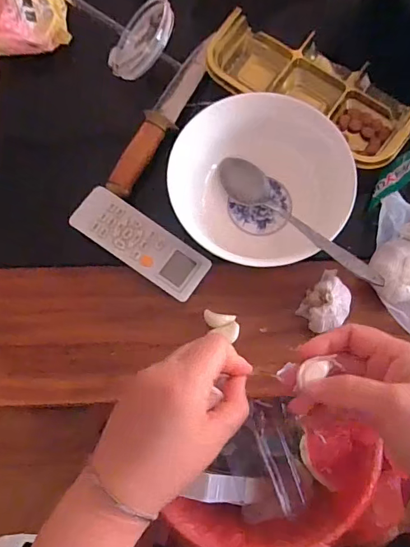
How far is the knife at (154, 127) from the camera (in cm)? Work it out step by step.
Opposite edges: (216, 33), (111, 192)
True size parallel to the image plane ≈ 18.9 cm
Apparent size = √((216 - 111)² + (192 - 33)²) = 191 px
Focal length ≈ 430 px
Distance = focal length × true size / apparent size = 430 × 18.9 / 191 = 42.5 cm
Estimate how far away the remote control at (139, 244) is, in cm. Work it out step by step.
Opposite edges: (81, 203), (199, 284)
True size parallel to the image plane ≈ 13.3 cm
Apparent size = √((199 - 81)² + (284 - 203)²) = 143 px
Distance = focal length × true size / apparent size = 430 × 13.3 / 143 = 40.0 cm
